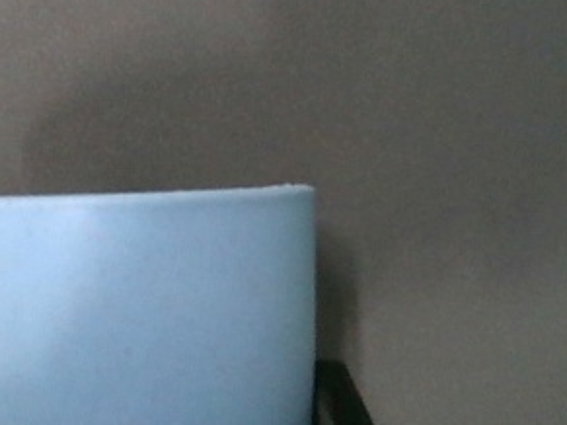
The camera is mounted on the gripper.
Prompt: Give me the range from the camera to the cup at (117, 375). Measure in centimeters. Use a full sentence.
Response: The cup at (117, 375) has a depth from the camera of 10.8 cm.

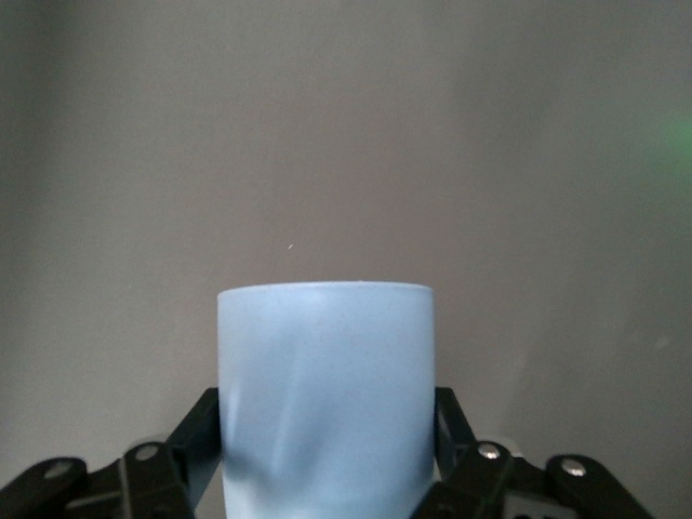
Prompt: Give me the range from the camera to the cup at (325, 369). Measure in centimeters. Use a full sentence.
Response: The cup at (325, 369) has a depth from the camera of 10.6 cm.

